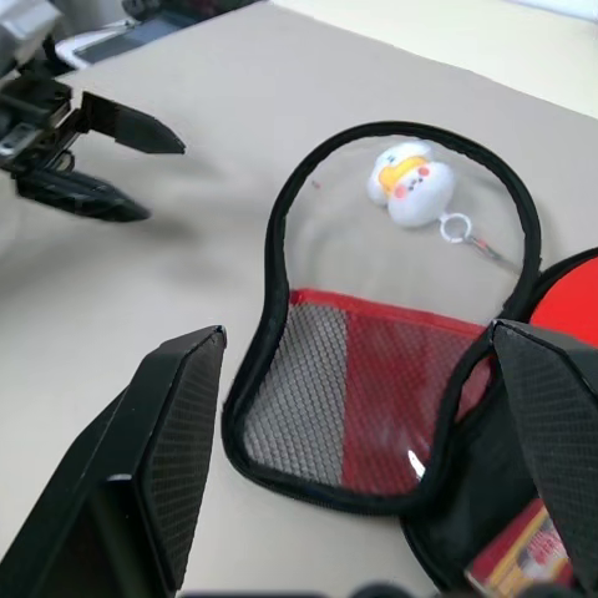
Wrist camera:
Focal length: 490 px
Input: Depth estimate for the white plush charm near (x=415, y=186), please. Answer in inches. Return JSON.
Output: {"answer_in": 13.4}
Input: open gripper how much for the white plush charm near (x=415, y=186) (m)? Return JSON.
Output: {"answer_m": 0.060}
